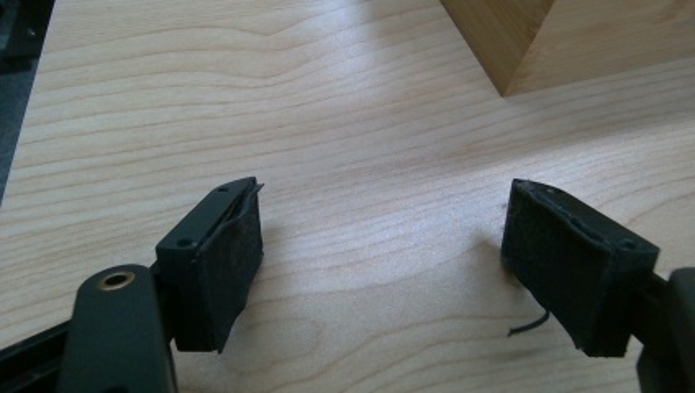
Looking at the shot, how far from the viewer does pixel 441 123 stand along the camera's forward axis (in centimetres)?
12.5

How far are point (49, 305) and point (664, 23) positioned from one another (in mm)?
208

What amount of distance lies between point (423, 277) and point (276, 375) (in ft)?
0.153

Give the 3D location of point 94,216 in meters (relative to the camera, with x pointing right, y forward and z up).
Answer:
(-0.078, 0.109, -0.006)

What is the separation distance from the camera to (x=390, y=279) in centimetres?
10.0

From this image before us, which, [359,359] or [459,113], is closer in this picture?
[359,359]

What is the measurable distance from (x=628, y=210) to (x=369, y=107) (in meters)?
0.089

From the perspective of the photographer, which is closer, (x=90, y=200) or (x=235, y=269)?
(x=235, y=269)

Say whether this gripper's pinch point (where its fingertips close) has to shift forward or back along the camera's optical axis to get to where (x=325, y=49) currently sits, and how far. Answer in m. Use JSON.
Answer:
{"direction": "forward", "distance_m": 0.028}

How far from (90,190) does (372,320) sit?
3.82 inches

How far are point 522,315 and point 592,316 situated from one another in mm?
35

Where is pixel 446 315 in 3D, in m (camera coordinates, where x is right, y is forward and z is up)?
(0.027, 0.096, -0.032)

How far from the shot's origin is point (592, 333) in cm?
6.3

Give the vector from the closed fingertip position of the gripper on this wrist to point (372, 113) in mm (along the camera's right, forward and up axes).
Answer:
(-1, 13, 37)

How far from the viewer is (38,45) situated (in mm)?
152

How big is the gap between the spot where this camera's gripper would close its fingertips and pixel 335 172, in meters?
0.021

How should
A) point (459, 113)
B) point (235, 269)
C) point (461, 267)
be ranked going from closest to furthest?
point (235, 269), point (461, 267), point (459, 113)

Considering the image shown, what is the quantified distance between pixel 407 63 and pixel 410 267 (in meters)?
0.081

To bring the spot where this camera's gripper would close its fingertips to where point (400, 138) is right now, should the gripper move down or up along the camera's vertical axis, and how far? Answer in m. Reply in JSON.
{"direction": "up", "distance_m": 0.027}

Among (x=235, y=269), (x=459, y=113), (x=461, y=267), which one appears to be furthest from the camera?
(x=459, y=113)

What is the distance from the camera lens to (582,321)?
65mm

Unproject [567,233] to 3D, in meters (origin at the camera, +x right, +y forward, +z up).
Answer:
(0.042, 0.068, -0.007)

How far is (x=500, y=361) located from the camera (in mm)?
91

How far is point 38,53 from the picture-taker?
0.149 metres

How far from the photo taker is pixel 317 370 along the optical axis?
9.0cm

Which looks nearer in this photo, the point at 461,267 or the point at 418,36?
the point at 461,267

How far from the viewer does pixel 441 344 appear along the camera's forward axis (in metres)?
0.092
